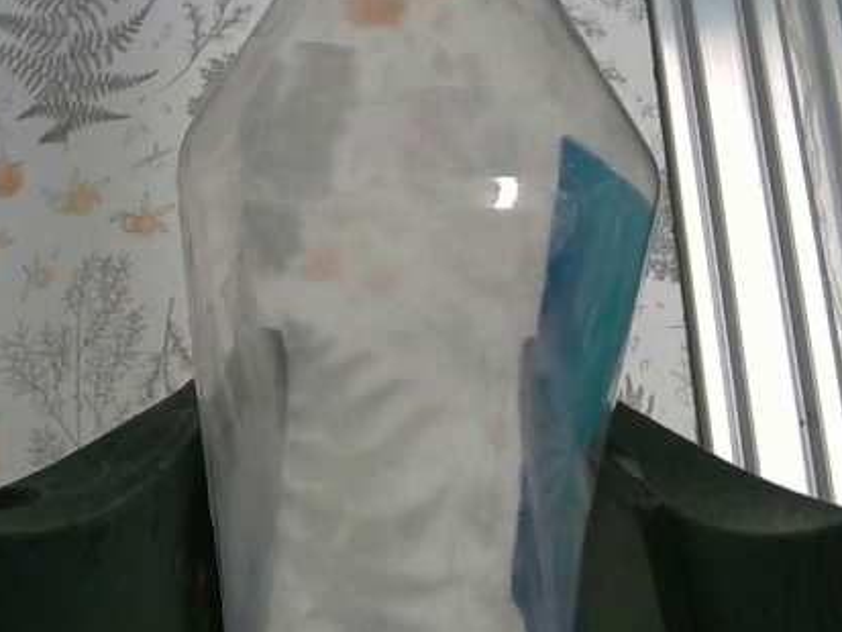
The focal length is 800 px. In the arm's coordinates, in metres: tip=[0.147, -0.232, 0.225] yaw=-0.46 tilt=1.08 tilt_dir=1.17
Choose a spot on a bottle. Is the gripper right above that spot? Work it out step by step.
Bottle: pixel (418, 176)
Where the gripper would land: (402, 351)
Gap right in the image ≈ 0.011 m
Gap up in the image ≈ 0.010 m
Image right, in the arm's axes = (cos(yaw), sin(yaw)) = (cos(-0.46), sin(-0.46)) = (0.896, -0.444)
Image up, in the arm's axes = (-sin(yaw), cos(yaw)) = (0.444, 0.896)
Move = gap right × image right + gap up × image up = 0.011 × (0.896, -0.444) + 0.010 × (0.444, 0.896) = (0.014, 0.004) m
Target = tip + move = (0.147, -0.232) + (0.014, 0.004) = (0.161, -0.228) m
Length of the move = √(0.014² + 0.004²) = 0.015 m
Lined up (within 0.02 m)? 0.015 < 0.02, so yes
